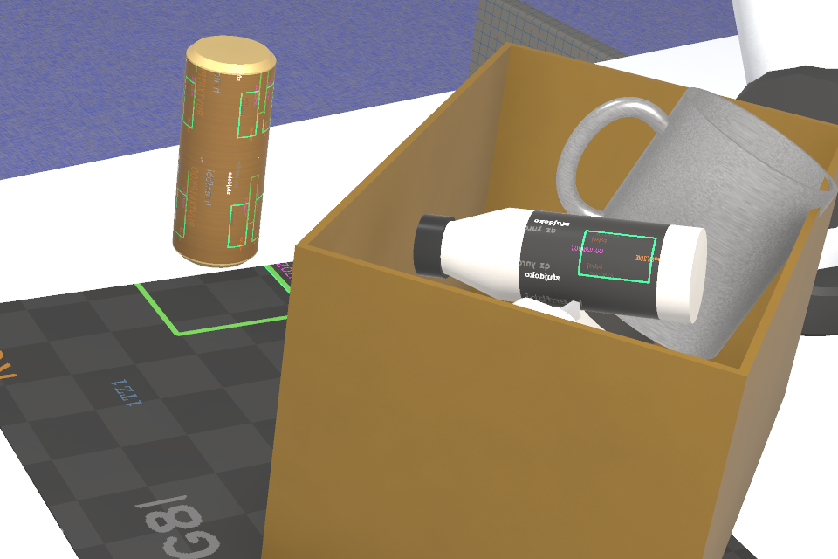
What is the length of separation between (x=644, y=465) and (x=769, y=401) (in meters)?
0.187

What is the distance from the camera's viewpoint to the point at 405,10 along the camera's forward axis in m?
3.593

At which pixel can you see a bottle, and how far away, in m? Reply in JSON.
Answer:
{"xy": [570, 260], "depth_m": 0.848}

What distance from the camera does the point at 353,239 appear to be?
86.0 cm

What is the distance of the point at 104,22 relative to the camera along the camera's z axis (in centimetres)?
333.2

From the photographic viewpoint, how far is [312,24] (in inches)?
136.08

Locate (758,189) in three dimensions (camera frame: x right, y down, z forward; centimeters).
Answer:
(16.2, -4.3, 88.2)

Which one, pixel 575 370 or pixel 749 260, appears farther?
pixel 749 260

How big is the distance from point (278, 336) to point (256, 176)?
4.18 inches

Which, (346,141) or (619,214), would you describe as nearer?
(619,214)

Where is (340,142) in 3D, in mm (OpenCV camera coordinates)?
(-56, -98, 1317)

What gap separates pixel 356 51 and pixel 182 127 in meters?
2.293

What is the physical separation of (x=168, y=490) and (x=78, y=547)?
0.064 m

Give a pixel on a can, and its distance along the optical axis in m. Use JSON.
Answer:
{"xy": [223, 150], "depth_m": 1.087}

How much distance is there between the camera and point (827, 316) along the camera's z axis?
114.0cm

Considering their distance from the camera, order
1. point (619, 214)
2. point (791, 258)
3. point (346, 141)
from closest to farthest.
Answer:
point (791, 258) < point (619, 214) < point (346, 141)

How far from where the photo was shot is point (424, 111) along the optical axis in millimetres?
1387

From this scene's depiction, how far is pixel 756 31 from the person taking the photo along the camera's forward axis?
1106mm

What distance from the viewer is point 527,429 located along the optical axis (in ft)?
2.597
